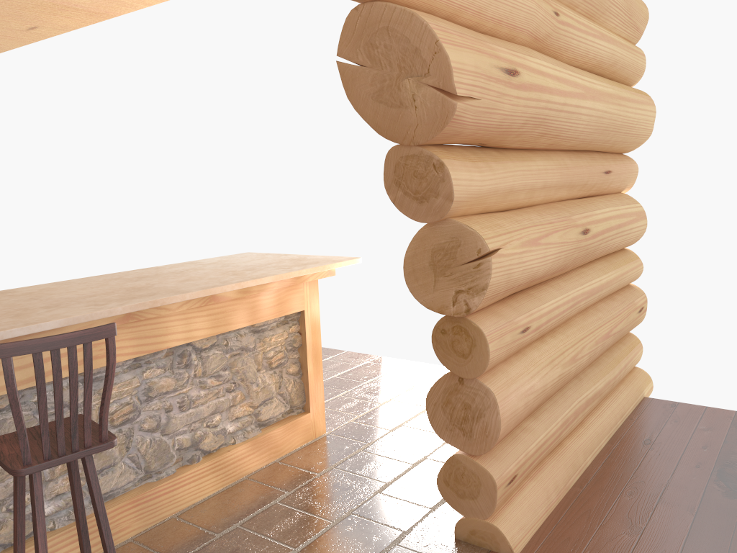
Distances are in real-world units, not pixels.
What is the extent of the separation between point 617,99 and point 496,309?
6.48 ft

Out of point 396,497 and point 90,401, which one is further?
point 396,497

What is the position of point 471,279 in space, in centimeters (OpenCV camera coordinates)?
(46, 1, 286)

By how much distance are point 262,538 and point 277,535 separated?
0.08m

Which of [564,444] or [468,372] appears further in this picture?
[564,444]

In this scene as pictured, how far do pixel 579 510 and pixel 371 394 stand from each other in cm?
230

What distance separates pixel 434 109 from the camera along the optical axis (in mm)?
2523

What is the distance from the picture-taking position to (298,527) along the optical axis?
3.40 metres

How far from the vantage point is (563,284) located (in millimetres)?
3832

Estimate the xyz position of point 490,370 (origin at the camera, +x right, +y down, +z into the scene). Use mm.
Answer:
(601, 463, 3146)

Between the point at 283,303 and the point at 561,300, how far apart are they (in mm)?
1761

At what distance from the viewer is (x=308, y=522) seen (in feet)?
11.3

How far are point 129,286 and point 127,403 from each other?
72 cm

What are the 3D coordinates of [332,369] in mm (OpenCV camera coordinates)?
(-349, 907, 6257)

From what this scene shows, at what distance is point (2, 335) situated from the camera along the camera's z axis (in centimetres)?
265

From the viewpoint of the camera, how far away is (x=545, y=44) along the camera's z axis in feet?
11.5

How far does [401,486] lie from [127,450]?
1.57 metres

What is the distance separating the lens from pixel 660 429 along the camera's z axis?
448cm

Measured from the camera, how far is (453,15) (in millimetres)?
2717

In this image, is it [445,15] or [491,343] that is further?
[491,343]

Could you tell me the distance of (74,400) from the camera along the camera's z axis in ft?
7.64

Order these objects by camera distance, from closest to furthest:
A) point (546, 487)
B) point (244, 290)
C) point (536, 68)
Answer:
1. point (536, 68)
2. point (546, 487)
3. point (244, 290)

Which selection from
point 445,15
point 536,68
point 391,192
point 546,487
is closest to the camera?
point 445,15
